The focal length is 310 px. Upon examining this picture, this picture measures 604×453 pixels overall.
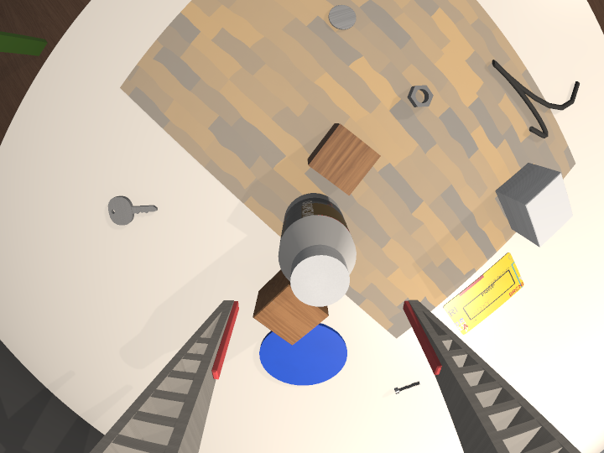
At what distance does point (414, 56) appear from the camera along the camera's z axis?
0.655 feet

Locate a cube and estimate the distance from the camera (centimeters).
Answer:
(342,158), 19.4 centimeters

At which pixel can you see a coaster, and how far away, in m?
[304,356], 0.286 m

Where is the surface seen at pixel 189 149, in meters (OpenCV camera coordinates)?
(-0.087, -0.059, 0.224)

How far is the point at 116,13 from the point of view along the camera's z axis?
18.2 cm

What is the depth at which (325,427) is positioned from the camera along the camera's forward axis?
33.5cm

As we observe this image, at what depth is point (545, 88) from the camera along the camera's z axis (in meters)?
0.20

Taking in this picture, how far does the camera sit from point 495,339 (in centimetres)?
29.1

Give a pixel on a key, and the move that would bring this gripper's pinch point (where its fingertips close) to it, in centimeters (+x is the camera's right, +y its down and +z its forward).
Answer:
(126, 210), offset (-15.8, -4.8, 10.9)

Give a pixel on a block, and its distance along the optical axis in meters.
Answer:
(286, 310), 0.224 meters

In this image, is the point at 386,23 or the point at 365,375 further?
the point at 365,375

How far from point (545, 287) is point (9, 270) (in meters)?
0.64

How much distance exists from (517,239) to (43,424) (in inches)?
26.55

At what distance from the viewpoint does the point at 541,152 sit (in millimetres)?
221

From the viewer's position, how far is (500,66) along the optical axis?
19.4 cm

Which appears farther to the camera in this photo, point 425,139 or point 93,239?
point 93,239

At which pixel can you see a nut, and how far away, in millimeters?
[426, 93], 204 millimeters

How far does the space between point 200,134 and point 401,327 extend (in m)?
0.25

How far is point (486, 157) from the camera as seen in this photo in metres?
0.23

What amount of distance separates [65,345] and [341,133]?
0.41 metres

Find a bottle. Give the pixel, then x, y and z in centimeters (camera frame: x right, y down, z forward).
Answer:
[316, 250], at (0.7, 1.2, 15.5)

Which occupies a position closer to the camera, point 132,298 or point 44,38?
point 132,298

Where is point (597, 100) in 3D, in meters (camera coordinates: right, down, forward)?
(0.307, -0.131, 0.199)
